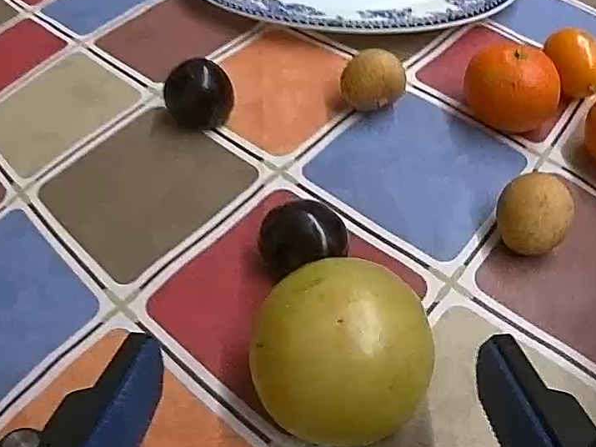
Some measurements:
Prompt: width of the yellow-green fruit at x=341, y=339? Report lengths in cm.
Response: 4.5cm

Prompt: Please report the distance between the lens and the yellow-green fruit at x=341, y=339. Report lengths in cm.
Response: 11.1cm

